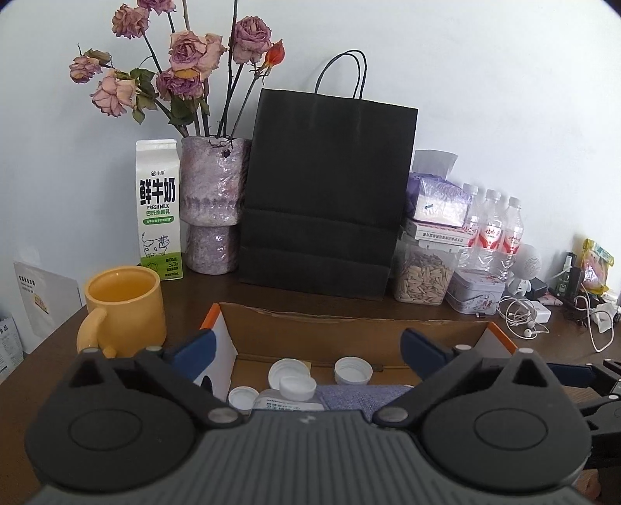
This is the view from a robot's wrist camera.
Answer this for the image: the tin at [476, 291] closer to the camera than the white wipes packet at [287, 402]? no
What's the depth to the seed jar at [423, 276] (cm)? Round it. Approximately 46 centimeters.
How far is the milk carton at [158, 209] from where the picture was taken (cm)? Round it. The camera is 40 centimeters from the milk carton at [158, 209].
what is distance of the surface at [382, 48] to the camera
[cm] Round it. It's 44 centimeters away.
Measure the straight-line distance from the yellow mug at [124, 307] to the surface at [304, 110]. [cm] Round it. My estimate is 37 centimeters.
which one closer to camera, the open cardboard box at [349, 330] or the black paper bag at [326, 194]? The open cardboard box, by the look of it.
